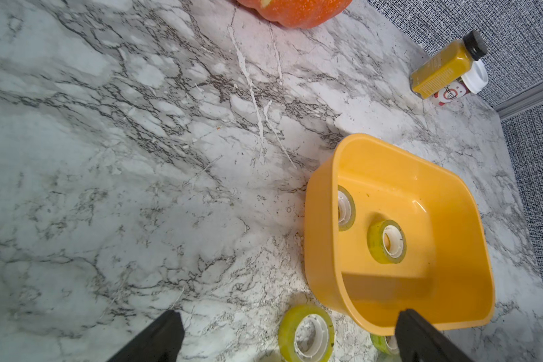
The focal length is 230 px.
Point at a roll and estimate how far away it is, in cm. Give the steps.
Location: (306, 316)
Opposite edges: (278, 333), (333, 344)
Apparent size = √((333 − 278)² + (344 − 333)²) = 56 px
Physical size ≈ 4.9 cm
Depth = focal length × physical size / apparent size = 230 × 4.9 / 56 = 20.1 cm
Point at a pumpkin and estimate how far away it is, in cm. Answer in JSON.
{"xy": [299, 6], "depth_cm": 23.0}
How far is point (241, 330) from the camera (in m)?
0.178
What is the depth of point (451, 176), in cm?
27.4
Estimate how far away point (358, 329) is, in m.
0.230
